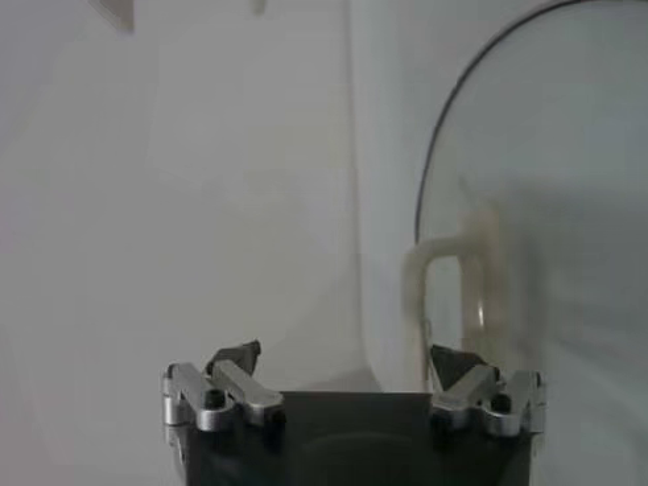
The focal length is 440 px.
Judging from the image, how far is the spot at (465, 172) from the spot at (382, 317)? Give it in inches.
9.6
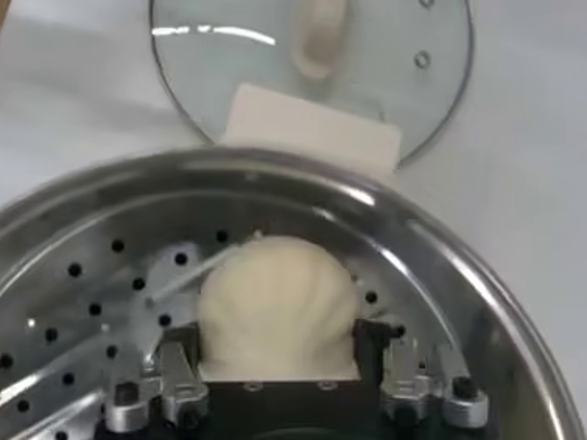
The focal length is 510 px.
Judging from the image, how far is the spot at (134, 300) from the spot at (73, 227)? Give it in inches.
1.9
